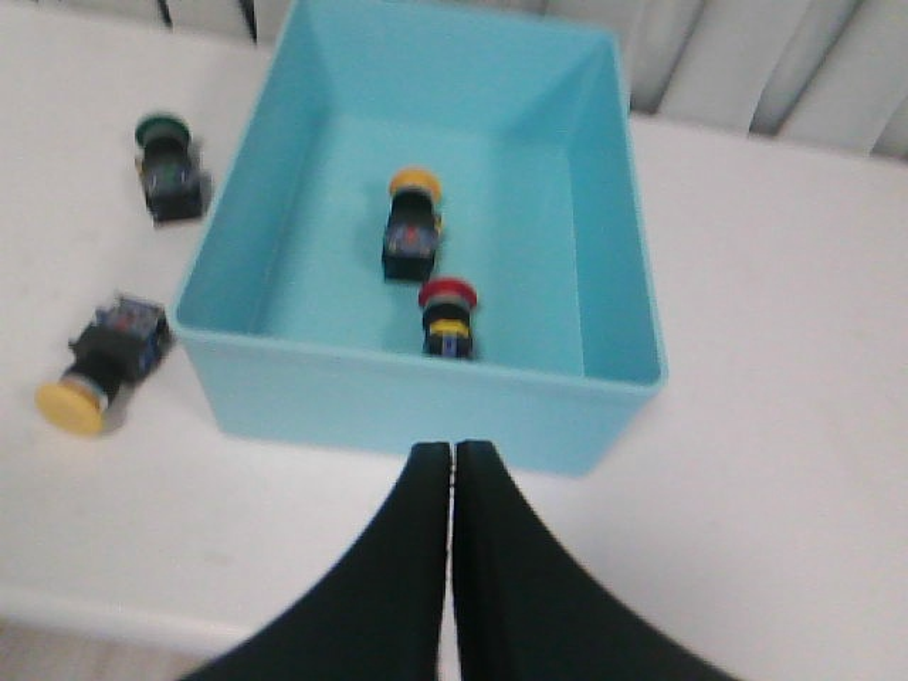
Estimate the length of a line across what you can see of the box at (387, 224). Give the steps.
Physical size ≈ 23.3 cm
Edges: (214, 205), (644, 254)
Size in pixels = √((644 − 214)² + (254 − 205)²) = 433 px
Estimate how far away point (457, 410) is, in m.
0.356
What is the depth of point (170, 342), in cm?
43.2
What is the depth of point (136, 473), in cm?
37.6
